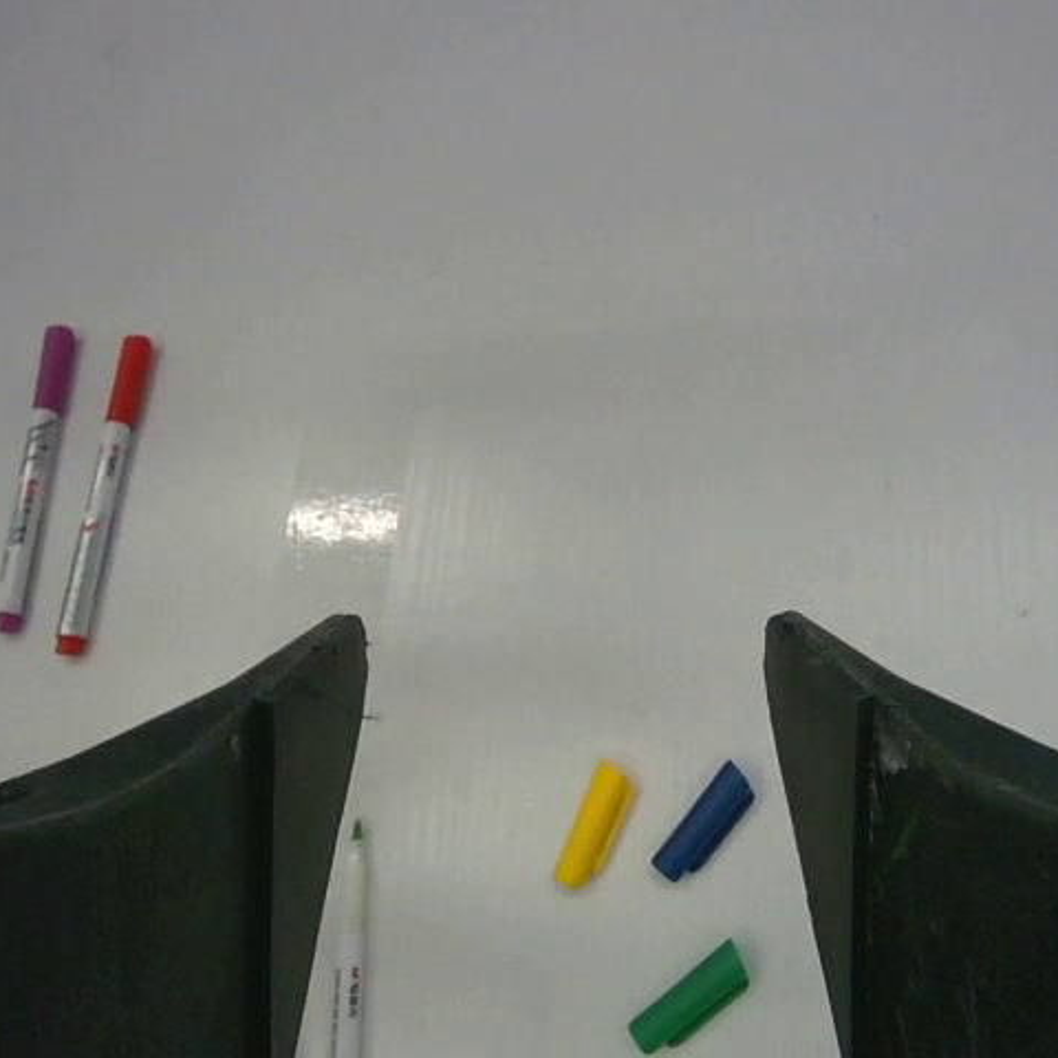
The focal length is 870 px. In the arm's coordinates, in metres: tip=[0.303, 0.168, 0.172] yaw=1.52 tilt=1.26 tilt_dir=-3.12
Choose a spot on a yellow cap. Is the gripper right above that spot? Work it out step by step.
Yellow cap: pixel (596, 827)
Going straight down, the gripper lands at: (667, 745)
Gap right in the image: about -0.024 m
Gap up in the image: about -0.026 m
Image right, in the arm's axes = (cos(yaw), sin(yaw)) = (cos(1.52), sin(1.52)) = (0.051, 0.999)
Image up, in the arm's axes = (-sin(yaw), cos(yaw)) = (-0.999, 0.051)
Move = gap right * image right + gap up * image up = -0.024 * (0.051, 0.999) + (-0.026) * (-0.999, 0.051) = (0.025, -0.025) m
Goal = tip + move = (0.303, 0.168) + (0.025, -0.025) = (0.328, 0.143) m
Distance to move = sqrt(0.025^2 + (-0.025)^2) = 0.035 m
Lined up (within 0.02 m)? 0.035 >= 0.02, so no
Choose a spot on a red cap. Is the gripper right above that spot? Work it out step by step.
Red cap: pixel (137, 353)
Going straight down, the gripper lands at: (667, 745)
Gap right in the image: about -0.224 m
Gap up in the image: about 0.173 m
Image right, in the arm's axes = (cos(yaw), sin(yaw)) = (cos(1.52), sin(1.52)) = (0.051, 0.999)
Image up, in the arm's axes = (-sin(yaw), cos(yaw)) = (-0.999, 0.051)
Move = gap right * image right + gap up * image up = -0.224 * (0.051, 0.999) + 0.173 * (-0.999, 0.051) = (-0.184, -0.215) m
Goal = tip + move = (0.303, 0.168) + (-0.184, -0.215) = (0.119, -0.047) m
Distance to move = sqrt((-0.184)^2 + (-0.215)^2) = 0.283 m
Lined up (within 0.02 m)? 0.283 >= 0.02, so no
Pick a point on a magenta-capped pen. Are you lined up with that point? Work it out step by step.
Magenta-capped pen: pixel (58, 347)
Going straight down, the gripper lands at: (667, 745)
Gap right in the image: about -0.267 m
Gap up in the image: about 0.181 m
Image right, in the arm's axes = (cos(yaw), sin(yaw)) = (cos(1.52), sin(1.52)) = (0.051, 0.999)
Image up, in the arm's axes = (-sin(yaw), cos(yaw)) = (-0.999, 0.051)
Move = gap right * image right + gap up * image up = -0.267 * (0.051, 0.999) + 0.181 * (-0.999, 0.051) = (-0.194, -0.258) m
Goal = tip + move = (0.303, 0.168) + (-0.194, -0.258) = (0.109, -0.090) m
Distance to move = sqrt((-0.194)^2 + (-0.258)^2) = 0.323 m
Lined up (within 0.02 m)? 0.323 >= 0.02, so no
